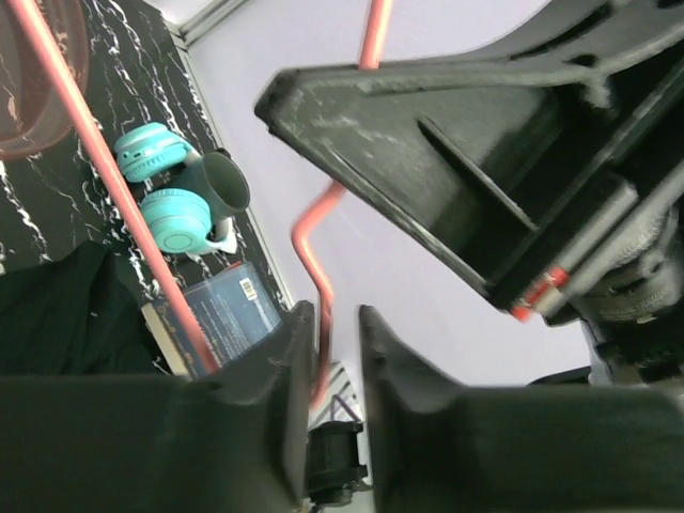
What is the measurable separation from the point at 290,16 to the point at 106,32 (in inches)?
12.77

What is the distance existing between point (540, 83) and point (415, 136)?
0.113ft

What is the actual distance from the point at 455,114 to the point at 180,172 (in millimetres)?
577

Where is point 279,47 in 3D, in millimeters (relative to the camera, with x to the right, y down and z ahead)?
(-123, -407, 791)

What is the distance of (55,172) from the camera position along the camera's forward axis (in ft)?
1.459

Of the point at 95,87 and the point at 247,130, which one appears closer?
the point at 95,87

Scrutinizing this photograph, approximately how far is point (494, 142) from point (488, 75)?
2.0 centimetres

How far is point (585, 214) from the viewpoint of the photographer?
11.6 cm

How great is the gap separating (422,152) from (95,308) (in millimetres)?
359

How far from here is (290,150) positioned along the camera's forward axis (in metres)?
0.815

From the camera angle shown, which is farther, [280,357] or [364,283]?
[364,283]

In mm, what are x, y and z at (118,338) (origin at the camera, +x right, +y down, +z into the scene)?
(-228, 79, 417)

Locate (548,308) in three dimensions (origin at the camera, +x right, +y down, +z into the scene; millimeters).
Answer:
(62, 14, 125)

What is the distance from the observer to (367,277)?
0.794 metres

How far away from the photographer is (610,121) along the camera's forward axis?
115 millimetres

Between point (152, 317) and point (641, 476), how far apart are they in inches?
18.81

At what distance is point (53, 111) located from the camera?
354 mm

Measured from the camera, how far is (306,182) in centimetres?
81.5

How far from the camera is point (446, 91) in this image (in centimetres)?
10.1

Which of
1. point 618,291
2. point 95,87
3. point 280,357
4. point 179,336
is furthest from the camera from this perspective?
point 95,87

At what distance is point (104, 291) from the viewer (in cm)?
37.7

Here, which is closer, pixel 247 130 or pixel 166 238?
pixel 166 238

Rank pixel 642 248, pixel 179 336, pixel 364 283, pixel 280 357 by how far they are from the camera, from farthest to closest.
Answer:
pixel 364 283 → pixel 179 336 → pixel 642 248 → pixel 280 357
